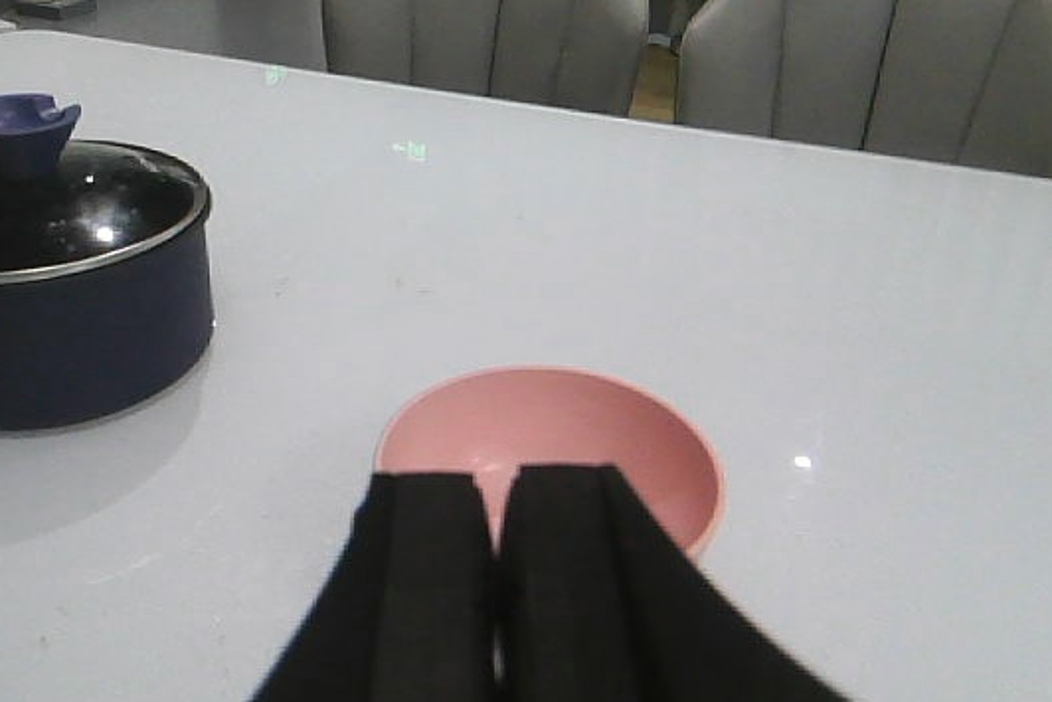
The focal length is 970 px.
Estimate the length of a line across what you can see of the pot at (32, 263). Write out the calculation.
Physical span ≈ 16.6 cm
Edge pixels: (29, 95), (29, 428)
Span in pixels = 428 - 95 = 333 px
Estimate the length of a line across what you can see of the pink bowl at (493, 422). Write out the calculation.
Physical span ≈ 13.2 cm
Edge pixels: (384, 437), (720, 471)
Span in pixels = √((720 - 384)² + (471 - 437)²) = 338 px
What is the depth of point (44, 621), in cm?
37.4
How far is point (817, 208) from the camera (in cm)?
75.3
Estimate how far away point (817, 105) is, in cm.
127.8
